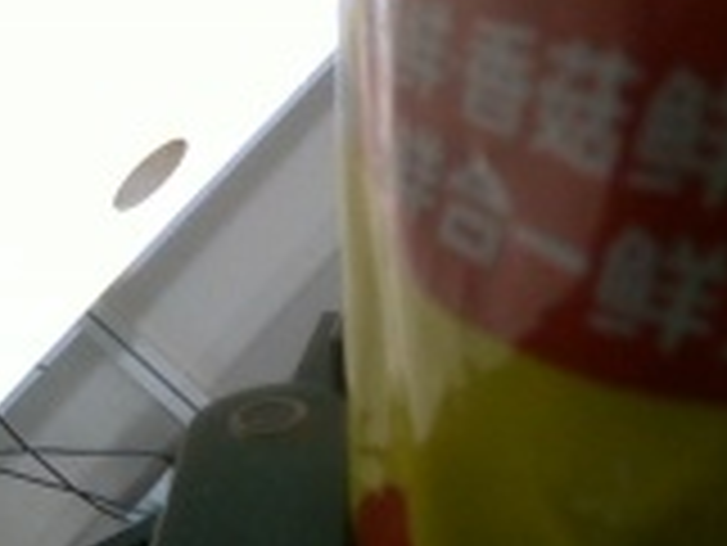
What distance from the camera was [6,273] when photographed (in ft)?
1.658

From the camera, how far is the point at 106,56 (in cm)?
41.2

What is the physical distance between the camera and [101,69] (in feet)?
1.367

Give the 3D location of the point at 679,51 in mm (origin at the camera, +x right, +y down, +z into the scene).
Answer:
(16, -11, 47)

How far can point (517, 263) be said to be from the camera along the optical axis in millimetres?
56

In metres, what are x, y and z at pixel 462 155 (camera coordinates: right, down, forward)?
(0.006, -0.007, 0.057)

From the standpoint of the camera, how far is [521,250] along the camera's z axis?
56 mm

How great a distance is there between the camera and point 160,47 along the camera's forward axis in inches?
17.32

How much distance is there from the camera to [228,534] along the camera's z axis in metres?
0.072

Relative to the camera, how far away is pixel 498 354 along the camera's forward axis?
0.059 m

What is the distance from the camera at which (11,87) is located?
1.232ft
